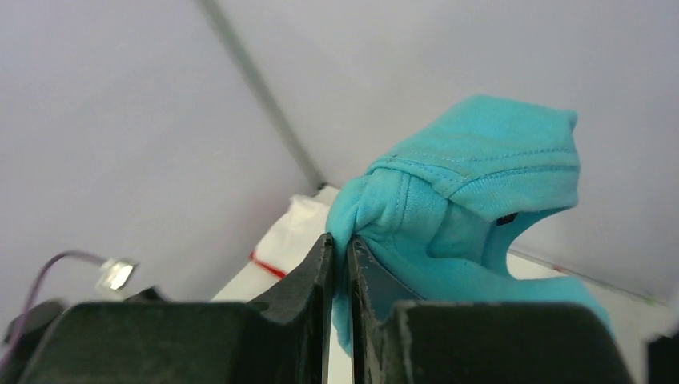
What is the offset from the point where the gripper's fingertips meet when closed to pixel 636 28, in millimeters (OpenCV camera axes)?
(265, -169, 159)

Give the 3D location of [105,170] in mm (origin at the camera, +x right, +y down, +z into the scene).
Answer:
(-521, -55, 751)

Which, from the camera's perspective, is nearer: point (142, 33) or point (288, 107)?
point (142, 33)

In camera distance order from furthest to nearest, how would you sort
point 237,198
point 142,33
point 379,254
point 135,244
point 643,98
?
point 237,198
point 135,244
point 142,33
point 643,98
point 379,254

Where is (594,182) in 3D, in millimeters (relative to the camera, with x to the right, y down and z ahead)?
(328, -18, 447)

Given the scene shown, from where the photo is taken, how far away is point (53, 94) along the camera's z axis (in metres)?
0.663

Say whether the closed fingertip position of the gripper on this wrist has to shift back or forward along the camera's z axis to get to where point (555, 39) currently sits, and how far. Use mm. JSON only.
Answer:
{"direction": "forward", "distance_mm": 210}

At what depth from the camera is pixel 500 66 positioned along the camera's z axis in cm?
42.2

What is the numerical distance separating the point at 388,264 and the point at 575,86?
37.6 cm

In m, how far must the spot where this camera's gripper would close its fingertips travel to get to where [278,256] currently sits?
0.733

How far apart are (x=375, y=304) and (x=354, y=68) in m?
0.594

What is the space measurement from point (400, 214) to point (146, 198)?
2.772 ft

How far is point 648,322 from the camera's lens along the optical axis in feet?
1.622

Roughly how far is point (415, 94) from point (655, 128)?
0.996 feet

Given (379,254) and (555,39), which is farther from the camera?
(555,39)

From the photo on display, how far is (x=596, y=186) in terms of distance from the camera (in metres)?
0.448

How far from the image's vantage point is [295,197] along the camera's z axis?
39.37 inches

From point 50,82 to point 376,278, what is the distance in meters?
0.838

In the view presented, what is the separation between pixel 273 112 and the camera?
96.9cm

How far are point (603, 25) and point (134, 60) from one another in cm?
81.5

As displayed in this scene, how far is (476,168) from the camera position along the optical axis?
13.4cm

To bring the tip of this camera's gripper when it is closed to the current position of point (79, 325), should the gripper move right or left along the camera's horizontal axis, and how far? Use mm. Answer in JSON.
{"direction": "left", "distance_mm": 24}

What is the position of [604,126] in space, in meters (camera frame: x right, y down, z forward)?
(0.297, -0.080, 0.389)

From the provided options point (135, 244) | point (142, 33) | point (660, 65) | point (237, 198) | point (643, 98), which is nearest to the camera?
point (660, 65)

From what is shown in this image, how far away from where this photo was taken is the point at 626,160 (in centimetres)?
39.8

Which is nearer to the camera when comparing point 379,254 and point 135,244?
point 379,254

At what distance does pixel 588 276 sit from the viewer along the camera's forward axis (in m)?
0.575
